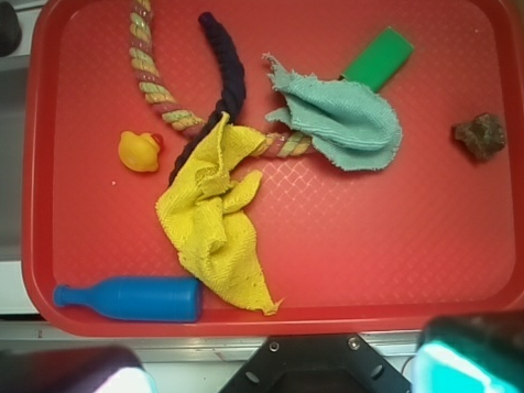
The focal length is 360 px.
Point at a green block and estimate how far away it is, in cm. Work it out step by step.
Location: (379, 57)
Edge pixels: (365, 50), (393, 75)
Size in pixels = √((393 - 365)² + (75 - 50)²) = 38 px
Physical size ≈ 3.0 cm
Distance = focal length × physical size / size in pixels = 360 × 3.0 / 38 = 28.4 cm
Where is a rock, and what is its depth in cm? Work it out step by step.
Location: (482, 135)
Edge pixels: (462, 146), (504, 129)
Size in pixels = √((504 - 462)² + (146 - 129)²) = 45 px
Physical size ≈ 3.5 cm
Distance = focal length × physical size / size in pixels = 360 × 3.5 / 45 = 28.0 cm
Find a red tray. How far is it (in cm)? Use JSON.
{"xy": [415, 271], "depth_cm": 28.5}
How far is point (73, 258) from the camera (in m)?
0.277
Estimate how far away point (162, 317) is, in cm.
25.7
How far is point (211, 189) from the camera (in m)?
0.245
